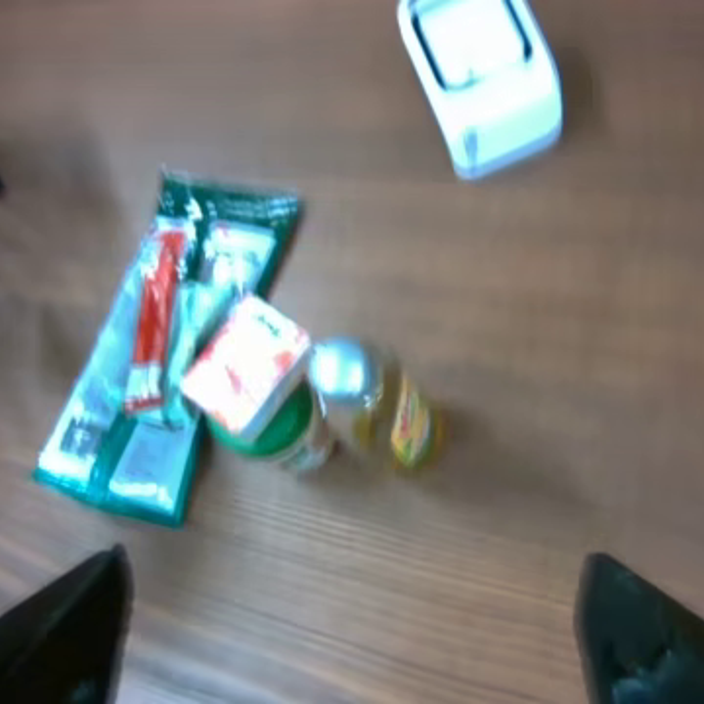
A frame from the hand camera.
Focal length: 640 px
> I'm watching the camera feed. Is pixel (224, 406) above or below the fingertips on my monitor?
Pixel (224, 406) appears above the fingertips in the image.
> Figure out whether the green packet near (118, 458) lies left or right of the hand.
The answer is left.
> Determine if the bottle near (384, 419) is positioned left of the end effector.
no
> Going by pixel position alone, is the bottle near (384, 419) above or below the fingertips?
In the image, the bottle near (384, 419) is above the fingertips.
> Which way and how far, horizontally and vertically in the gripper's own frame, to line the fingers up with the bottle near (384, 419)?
The gripper should go 1.5 cm right and 10.7 cm down.
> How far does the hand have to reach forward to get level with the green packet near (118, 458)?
Approximately 34.5 cm.
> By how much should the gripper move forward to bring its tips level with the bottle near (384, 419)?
22.8 cm along the approach axis.
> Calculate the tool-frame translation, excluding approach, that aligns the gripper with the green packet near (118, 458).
Go 18.8 cm left and 21.3 cm down.
